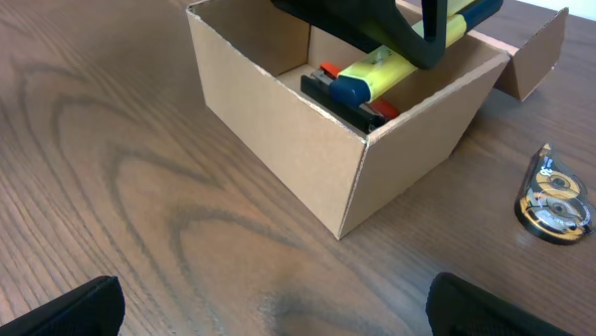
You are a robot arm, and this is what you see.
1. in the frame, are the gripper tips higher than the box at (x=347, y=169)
nope
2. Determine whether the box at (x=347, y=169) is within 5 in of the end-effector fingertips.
yep
